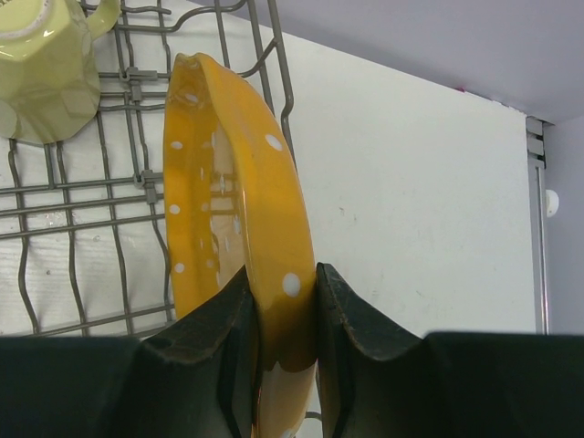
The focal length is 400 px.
**What's the distance to the spot at [71, 19] from the camera position?**
7.7 in

**What's the distance to the spot at [375, 95] from the camera position?**
16.4 in

**What's the distance to the spot at [359, 221] from the camera position?**
15.2 in

